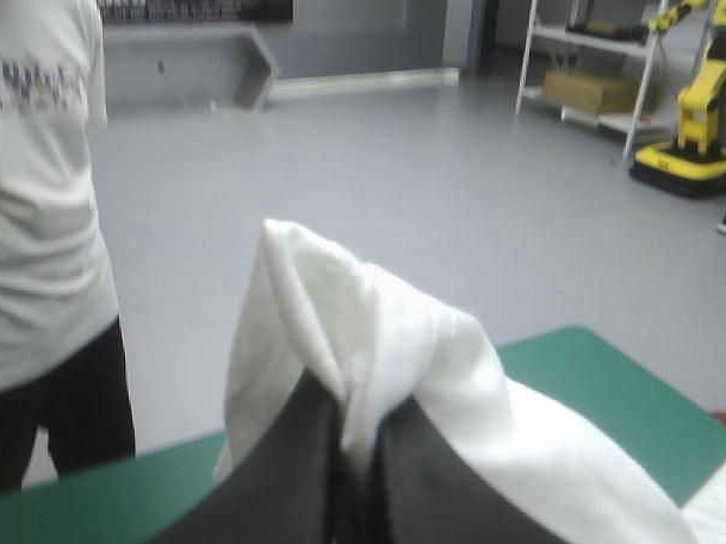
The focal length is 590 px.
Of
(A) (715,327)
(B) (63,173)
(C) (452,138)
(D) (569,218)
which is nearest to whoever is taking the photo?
(B) (63,173)

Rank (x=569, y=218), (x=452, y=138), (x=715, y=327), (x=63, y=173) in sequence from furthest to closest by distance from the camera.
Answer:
(x=452, y=138), (x=569, y=218), (x=715, y=327), (x=63, y=173)

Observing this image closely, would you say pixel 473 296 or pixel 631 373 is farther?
pixel 473 296

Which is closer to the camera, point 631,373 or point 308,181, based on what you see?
point 631,373

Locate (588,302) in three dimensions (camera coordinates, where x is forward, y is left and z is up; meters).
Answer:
(2.501, -0.938, -0.128)

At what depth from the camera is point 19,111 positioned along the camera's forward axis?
69.1cm

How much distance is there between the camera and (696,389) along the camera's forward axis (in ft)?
6.760

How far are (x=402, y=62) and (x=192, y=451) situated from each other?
5365mm

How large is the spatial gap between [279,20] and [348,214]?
8.597 feet

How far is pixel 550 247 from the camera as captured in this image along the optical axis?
291.9cm

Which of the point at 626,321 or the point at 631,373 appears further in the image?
the point at 626,321

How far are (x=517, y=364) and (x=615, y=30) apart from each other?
167.07 inches

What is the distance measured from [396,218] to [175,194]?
1.277 metres

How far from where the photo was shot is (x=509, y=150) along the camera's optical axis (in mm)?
4161

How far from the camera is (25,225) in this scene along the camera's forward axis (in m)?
0.742

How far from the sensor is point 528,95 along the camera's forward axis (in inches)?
203.32

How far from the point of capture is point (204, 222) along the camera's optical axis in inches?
120.32

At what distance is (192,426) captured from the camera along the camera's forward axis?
1841 millimetres

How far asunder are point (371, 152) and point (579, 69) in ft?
7.179

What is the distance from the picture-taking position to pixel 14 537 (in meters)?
0.687

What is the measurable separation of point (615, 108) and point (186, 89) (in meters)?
3.418

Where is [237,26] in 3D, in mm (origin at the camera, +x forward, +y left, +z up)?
(4631, 998, 1963)

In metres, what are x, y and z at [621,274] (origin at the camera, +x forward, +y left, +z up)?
(2.710, -1.166, -0.009)
